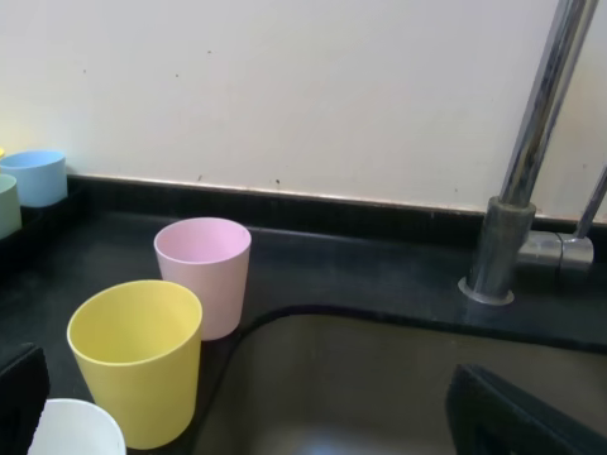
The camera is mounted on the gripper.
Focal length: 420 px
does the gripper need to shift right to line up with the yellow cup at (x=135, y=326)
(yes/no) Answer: No
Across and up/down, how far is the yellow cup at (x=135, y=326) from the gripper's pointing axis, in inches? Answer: It's 3in left and 4in down in the gripper's frame.
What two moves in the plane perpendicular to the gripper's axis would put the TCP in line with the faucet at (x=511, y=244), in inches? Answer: The in-plane displacement from the gripper axis to the faucet at (x=511, y=244) amounts to 9in right and 4in down.
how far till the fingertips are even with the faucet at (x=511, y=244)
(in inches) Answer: The faucet at (x=511, y=244): 10in.
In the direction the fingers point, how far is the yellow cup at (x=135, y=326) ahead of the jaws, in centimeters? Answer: Looks like 14cm.
